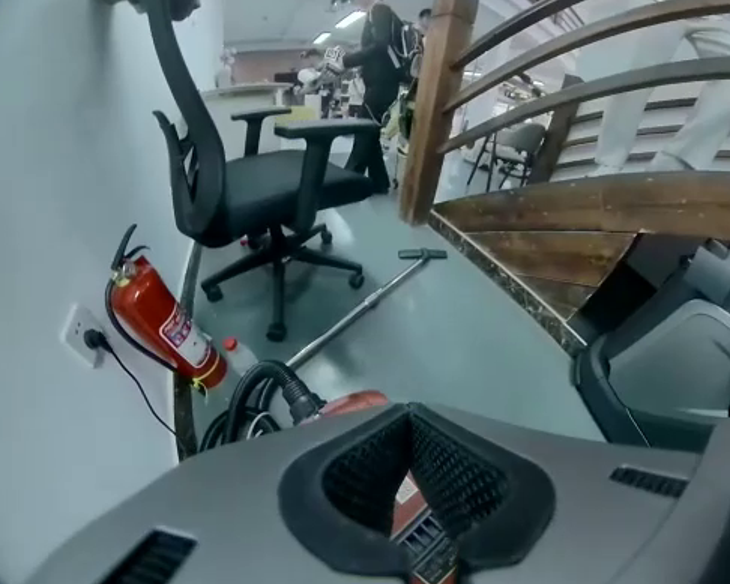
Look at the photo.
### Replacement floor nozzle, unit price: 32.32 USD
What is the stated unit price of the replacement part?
The stated unit price is 32.32 USD.

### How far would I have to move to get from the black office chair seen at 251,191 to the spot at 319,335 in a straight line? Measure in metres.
That's roughly 0.520 meters.

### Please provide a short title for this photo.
Gripper View of an Office Floor

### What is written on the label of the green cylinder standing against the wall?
The cylinder against the wall is red rather than green, and its label is not clearly legible.

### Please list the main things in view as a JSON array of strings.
["office chair", "fire extinguisher", "wall socket with plug", "vacuum cleaner hose and floor nozzle", "bottle with red cap", "wooden railing", "people in the background", "gripper"]

